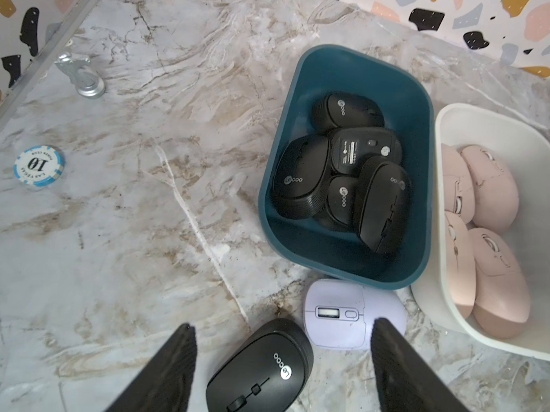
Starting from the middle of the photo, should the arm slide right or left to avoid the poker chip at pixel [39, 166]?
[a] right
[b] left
[a] right
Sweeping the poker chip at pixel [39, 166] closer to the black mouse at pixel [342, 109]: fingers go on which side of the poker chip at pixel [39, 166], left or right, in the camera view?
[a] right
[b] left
[b] left
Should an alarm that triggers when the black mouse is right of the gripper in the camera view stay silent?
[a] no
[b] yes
[a] no
